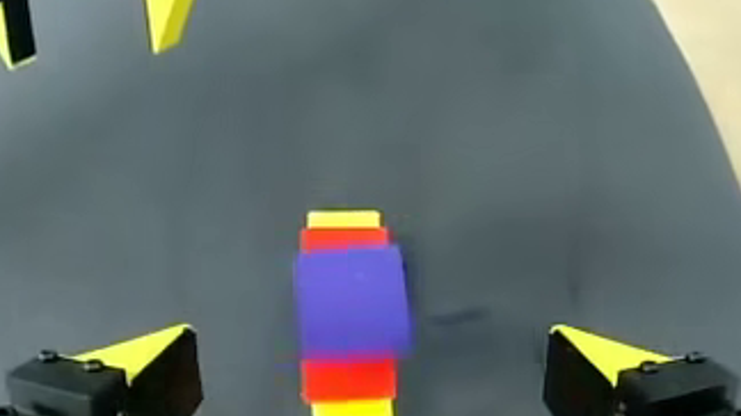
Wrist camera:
[request] How much jaw opening does the purple cube at <346, 289> require?
[reply] Around 0.036 meters.
[request] What's the camera's distance to the purple cube at <346, 289>?
[reply] Around 0.158 meters.
